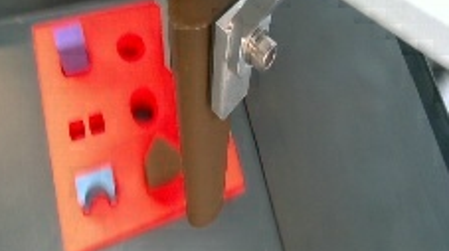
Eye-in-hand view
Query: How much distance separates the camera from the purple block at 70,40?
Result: 35.8 cm.
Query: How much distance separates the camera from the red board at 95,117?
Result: 39.9 cm.
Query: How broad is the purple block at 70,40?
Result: 3.3 cm.
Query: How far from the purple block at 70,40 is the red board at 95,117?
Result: 8.0 cm.
